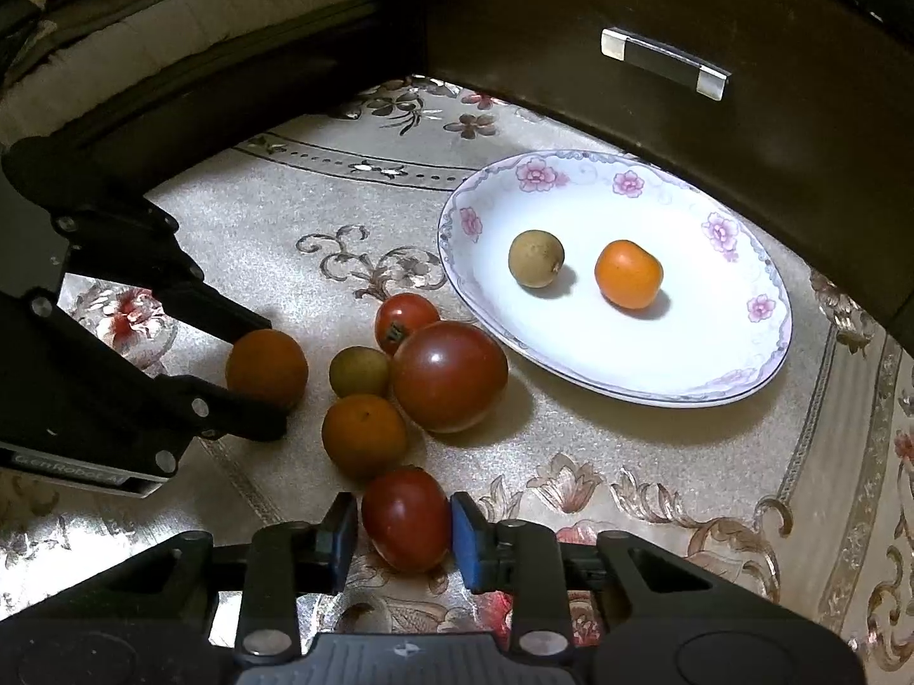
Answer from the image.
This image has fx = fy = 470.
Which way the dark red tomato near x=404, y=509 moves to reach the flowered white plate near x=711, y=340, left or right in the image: right.
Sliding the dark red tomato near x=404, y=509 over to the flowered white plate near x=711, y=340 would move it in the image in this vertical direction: up.
